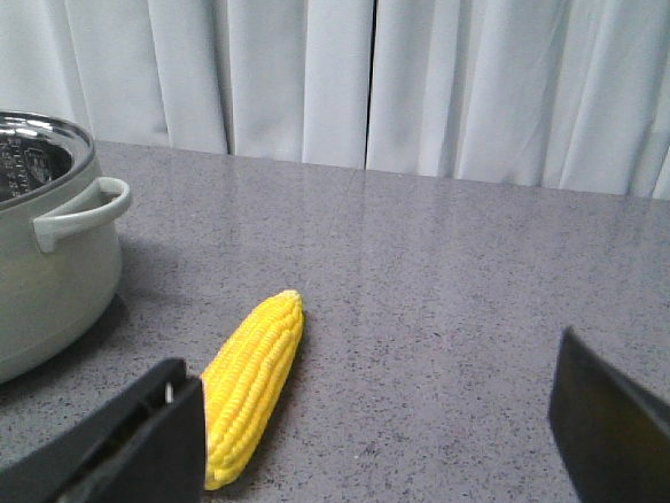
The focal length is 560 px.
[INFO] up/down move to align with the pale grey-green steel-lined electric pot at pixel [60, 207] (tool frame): 1.5 in down.
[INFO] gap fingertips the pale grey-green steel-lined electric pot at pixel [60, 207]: 12.6 in.
